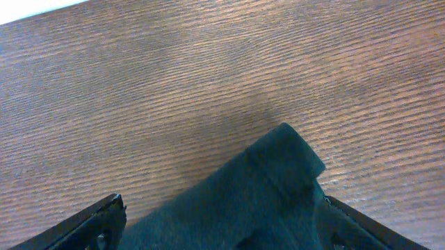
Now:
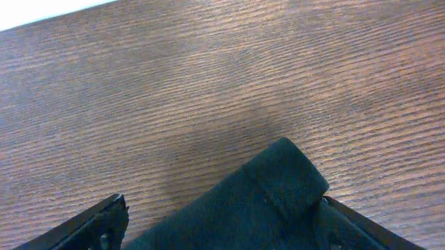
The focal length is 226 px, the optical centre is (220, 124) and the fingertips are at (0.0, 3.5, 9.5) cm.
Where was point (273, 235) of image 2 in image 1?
[273, 211]
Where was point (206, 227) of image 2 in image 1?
[211, 206]
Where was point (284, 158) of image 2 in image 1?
[283, 142]
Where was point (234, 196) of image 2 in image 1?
[237, 178]
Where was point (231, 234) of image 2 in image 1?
[234, 211]
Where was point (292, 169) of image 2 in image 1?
[291, 152]
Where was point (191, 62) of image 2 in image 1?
[195, 51]
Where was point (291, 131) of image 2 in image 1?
[290, 115]
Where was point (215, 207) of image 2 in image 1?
[220, 187]
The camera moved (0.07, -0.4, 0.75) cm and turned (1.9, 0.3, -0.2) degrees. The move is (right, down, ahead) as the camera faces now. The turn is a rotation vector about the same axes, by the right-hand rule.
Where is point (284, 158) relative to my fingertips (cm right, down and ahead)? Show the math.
Match in image 1: (283, 142)
Lens distortion: small, but the parallax is too slight for a reliable depth
Depth ≈ 10.0 cm
Right of the camera = (x - centre x) * depth / focal length = (284 - 220) * 10.0 / 226 = 2.8 cm
Down from the camera = (y - centre y) * depth / focal length = (158 - 124) * 10.0 / 226 = 1.5 cm
From the fingertips = (right, down, depth) - fingertips = (2.8, 1.5, 10.0) - (0.0, 3.5, 9.5) = (2.8, -2.0, 0.5) cm
Between the fingers? maybe
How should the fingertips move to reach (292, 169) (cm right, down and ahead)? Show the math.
Match in image 1: (291, 152)
Lens distortion: small
Corrected for the turn = (291, 152) rotated by (-1.9, -0.3, 0.2) degrees = (290, 160)
Disparity in y = 160 - 169 = -9 px, too small to triangulate
Depth ≈ 9.8 cm
Right of the camera = (x - centre x) * depth / focal length = (292 - 220) * 9.8 / 226 = 3.1 cm
Down from the camera = (y - centre y) * depth / focal length = (169 - 124) * 9.8 / 226 = 2.0 cm
From the fingertips = (right, down, depth) - fingertips = (3.1, 2.0, 9.8) - (0.0, 3.5, 9.5) = (3.1, -1.5, 0.3) cm
Between the fingers? maybe
